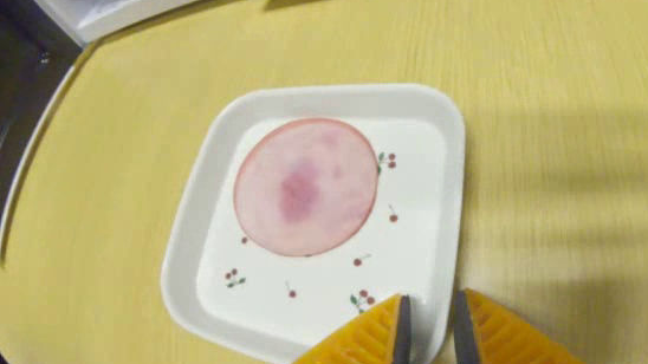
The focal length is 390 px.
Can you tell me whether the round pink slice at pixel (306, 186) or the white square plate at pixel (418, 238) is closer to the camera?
The white square plate.
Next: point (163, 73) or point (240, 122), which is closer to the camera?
Point (240, 122).
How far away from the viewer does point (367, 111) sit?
19.6 cm.
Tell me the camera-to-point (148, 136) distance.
28.3 cm.
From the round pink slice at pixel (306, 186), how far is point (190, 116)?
13.3 cm.
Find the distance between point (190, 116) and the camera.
26.9 cm.
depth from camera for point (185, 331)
19.5 cm.
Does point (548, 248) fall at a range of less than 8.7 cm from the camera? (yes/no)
No.
